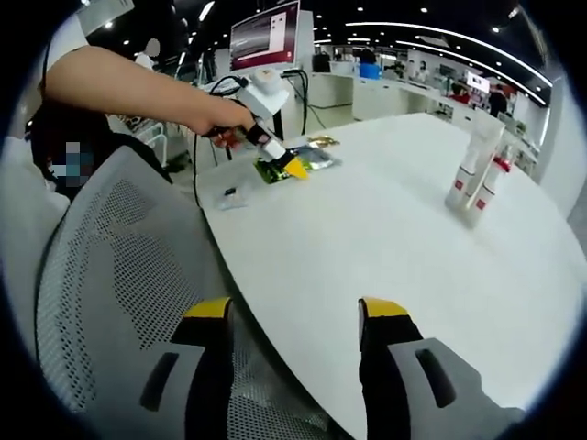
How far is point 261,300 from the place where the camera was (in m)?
0.20

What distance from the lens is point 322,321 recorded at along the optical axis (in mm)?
179

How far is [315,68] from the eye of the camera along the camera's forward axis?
283.2cm

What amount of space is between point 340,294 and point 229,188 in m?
0.27

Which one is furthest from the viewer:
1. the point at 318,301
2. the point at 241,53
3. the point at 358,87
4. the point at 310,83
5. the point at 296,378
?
the point at 310,83

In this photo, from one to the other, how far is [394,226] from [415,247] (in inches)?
1.76

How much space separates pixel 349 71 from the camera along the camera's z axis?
2.47 metres

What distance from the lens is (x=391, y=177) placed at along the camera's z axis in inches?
14.07

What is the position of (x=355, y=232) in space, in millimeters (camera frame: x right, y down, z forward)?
(84, 22, 261)

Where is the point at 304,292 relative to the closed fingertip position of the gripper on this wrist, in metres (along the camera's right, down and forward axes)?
(-0.002, 0.029, 0.076)

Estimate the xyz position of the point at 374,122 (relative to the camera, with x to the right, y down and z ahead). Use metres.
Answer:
(0.294, -0.348, 0.616)

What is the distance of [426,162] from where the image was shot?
1.341 ft

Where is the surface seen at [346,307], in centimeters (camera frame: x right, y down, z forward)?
(5.5, 9.8, 18.7)

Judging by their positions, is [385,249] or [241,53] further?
[241,53]

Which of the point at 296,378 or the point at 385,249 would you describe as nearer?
the point at 296,378

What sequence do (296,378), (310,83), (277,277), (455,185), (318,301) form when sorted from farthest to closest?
(310,83) → (455,185) → (277,277) → (318,301) → (296,378)

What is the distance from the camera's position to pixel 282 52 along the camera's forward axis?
1.360 ft

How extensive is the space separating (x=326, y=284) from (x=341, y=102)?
156.47 inches

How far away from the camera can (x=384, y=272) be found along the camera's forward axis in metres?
0.21

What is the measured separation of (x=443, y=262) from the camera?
210 mm

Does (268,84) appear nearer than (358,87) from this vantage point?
Yes

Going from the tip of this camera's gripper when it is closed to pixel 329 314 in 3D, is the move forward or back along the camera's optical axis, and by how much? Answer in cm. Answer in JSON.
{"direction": "forward", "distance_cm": 5.6}

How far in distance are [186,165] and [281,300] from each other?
7.616 ft

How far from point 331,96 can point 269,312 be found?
12.701ft

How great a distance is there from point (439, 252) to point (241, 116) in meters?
0.35

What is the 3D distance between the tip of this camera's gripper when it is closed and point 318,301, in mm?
78

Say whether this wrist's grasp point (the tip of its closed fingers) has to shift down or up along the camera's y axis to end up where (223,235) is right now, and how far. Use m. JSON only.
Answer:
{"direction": "up", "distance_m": 0.028}
